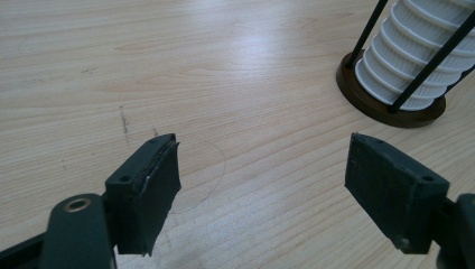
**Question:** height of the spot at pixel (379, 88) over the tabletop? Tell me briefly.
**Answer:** It's 2.2 cm up.

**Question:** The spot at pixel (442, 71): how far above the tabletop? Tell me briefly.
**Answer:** Its height is 5.7 cm.

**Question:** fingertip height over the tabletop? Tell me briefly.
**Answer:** The drop is 6.4 cm.

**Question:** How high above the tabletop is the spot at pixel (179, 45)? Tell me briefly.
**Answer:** Its height is 0.0 cm.

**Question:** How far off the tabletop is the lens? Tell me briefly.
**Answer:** The camera is at 15.7 cm.

